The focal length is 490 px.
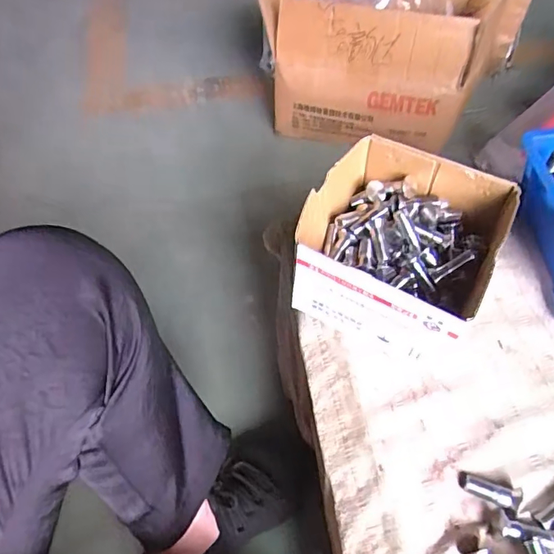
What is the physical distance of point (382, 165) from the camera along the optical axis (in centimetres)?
43.6

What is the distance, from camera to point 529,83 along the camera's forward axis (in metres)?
1.263

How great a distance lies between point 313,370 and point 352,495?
9.8cm

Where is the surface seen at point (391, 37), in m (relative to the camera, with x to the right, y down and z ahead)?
(0.200, -0.419, 0.853)

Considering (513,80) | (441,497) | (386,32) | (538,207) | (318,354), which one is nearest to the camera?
(441,497)

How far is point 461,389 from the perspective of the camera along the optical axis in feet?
1.228

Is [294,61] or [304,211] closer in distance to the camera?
[304,211]

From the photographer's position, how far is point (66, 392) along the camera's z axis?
317 mm

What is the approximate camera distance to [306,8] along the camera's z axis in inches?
34.18

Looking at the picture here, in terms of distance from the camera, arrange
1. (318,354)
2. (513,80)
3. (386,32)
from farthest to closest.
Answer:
(513,80), (386,32), (318,354)

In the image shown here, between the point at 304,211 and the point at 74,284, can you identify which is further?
the point at 304,211

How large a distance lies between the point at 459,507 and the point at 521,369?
122 millimetres

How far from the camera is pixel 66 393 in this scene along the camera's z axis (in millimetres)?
317

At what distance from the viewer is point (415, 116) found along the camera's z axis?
94.0 cm

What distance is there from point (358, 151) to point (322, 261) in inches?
5.20

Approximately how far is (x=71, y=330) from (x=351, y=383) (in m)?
0.203

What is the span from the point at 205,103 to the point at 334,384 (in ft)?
3.227

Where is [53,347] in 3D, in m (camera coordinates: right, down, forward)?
(-0.141, 0.044, 0.308)

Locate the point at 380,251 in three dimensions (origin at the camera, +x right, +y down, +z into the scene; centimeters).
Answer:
(8.4, -2.1, 39.7)

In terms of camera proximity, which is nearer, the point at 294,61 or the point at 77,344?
the point at 77,344

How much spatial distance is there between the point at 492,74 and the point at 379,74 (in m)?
0.477

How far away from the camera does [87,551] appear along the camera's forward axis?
647 mm

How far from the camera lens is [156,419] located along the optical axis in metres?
0.389
